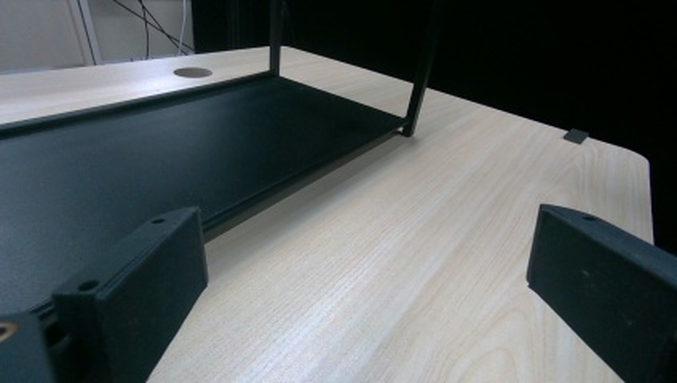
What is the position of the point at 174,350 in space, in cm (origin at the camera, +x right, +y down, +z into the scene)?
(-6.7, 6.5, 14.2)

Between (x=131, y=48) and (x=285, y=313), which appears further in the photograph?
(x=131, y=48)

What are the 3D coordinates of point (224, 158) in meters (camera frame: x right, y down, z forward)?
(-0.084, -0.025, 0.255)

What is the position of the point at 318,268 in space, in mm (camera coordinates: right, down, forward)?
(-11, 42, 188)

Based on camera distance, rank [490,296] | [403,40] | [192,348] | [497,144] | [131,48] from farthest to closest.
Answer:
[131,48], [403,40], [497,144], [490,296], [192,348]

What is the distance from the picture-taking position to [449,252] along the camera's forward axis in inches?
8.29

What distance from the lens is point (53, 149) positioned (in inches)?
9.38

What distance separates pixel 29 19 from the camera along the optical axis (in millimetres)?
1210

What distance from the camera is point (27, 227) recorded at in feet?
0.57

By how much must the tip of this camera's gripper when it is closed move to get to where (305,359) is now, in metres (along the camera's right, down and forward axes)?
(-0.023, 0.063, 0.031)

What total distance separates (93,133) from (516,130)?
1.384ft

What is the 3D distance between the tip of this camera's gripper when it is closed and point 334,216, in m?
0.12

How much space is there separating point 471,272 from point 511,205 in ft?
0.31

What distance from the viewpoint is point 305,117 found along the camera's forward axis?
13.19 inches

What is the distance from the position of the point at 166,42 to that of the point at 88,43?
320 millimetres

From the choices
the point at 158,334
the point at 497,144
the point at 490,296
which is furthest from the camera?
the point at 497,144

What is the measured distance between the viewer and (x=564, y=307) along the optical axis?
83 mm

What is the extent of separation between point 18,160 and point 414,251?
259 mm

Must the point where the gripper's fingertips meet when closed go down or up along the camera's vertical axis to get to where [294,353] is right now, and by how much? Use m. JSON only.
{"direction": "down", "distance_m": 0.061}

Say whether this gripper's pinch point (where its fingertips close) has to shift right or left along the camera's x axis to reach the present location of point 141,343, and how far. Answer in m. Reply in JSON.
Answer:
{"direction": "left", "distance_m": 0.046}

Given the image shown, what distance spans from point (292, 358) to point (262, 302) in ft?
0.11

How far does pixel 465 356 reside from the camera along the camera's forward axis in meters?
0.15

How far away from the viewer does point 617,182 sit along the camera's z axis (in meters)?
0.32

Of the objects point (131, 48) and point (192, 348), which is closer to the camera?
point (192, 348)

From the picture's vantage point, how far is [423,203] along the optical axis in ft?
0.83

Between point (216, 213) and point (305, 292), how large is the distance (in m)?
0.07

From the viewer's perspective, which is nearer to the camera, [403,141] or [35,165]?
[35,165]
